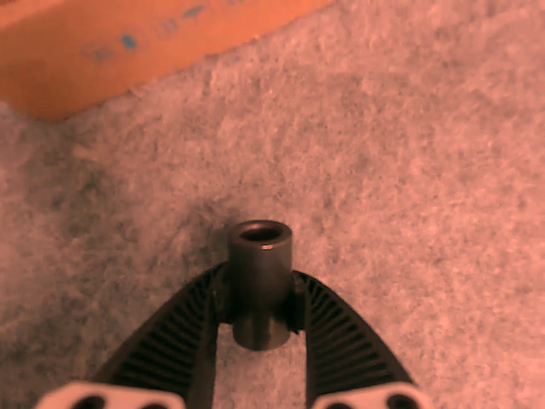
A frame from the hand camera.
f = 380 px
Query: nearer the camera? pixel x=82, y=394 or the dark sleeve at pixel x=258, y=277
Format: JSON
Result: {"answer": "pixel x=82, y=394"}
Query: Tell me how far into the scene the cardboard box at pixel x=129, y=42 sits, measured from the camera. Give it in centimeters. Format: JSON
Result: {"answer_cm": 12.5}
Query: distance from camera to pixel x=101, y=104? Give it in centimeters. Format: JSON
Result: {"answer_cm": 15.4}
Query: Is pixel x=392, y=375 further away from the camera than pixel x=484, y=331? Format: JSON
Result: {"answer": false}
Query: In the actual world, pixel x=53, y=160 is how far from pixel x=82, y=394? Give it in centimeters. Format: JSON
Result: {"answer_cm": 11.3}
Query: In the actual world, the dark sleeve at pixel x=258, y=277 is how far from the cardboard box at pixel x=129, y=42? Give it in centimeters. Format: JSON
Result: {"answer_cm": 8.7}
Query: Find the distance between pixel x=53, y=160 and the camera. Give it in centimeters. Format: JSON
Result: {"answer_cm": 15.3}
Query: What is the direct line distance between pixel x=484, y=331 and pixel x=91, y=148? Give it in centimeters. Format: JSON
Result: {"answer_cm": 16.1}
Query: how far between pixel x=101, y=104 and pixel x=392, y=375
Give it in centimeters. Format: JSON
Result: {"answer_cm": 14.2}
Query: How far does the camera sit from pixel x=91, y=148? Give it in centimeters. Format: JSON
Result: {"answer_cm": 15.2}
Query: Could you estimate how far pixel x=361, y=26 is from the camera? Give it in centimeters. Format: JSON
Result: {"answer_cm": 15.1}
